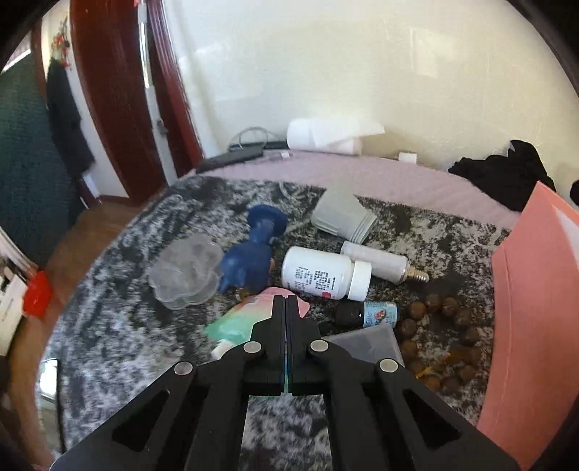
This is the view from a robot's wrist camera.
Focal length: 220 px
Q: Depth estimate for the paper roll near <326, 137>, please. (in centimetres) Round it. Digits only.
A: 39
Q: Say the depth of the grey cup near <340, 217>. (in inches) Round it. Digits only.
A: 9
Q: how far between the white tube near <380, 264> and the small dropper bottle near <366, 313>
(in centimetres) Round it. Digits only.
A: 5
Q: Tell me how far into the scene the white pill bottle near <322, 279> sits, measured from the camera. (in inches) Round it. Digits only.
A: 7
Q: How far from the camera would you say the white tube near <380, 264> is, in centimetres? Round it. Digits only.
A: 20
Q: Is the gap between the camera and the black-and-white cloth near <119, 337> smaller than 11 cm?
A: no
